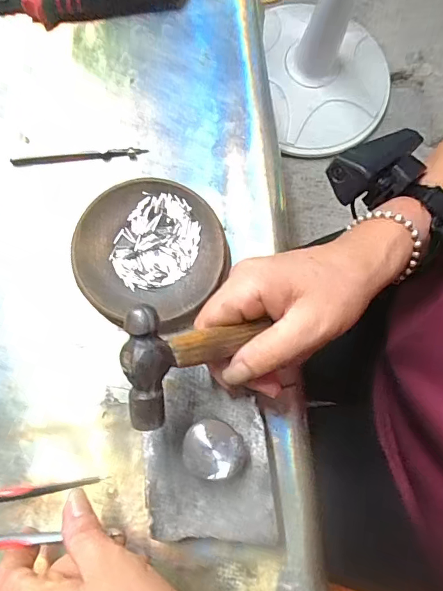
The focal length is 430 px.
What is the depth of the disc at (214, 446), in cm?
26.4
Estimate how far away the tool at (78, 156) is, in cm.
34.7
